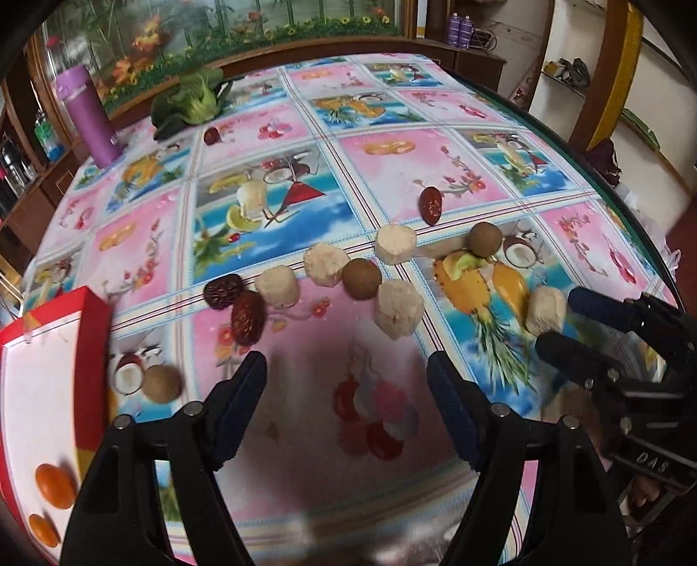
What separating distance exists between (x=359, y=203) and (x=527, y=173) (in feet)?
0.66

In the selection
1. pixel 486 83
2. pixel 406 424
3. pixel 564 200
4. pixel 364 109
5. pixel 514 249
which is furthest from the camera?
pixel 486 83

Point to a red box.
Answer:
[93,314]

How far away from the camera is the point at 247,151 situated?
0.24 metres

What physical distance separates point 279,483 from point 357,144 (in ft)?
0.91

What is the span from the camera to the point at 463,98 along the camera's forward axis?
33.5 centimetres

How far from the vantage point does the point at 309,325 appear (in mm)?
146

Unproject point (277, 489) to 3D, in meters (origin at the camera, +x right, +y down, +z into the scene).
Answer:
(-0.033, 0.097, 0.099)

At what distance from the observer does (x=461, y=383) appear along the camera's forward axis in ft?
0.28

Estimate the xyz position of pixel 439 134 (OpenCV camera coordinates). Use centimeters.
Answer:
(10.6, -17.2, 25.4)

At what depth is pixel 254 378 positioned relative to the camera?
97 millimetres

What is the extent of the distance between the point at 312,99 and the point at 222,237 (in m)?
0.27

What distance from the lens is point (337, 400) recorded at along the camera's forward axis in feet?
0.41

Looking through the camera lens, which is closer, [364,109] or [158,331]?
[158,331]

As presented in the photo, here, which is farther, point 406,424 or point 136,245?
point 136,245

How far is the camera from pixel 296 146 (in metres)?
0.24

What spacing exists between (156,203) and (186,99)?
18.2 cm

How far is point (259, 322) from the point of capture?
138mm
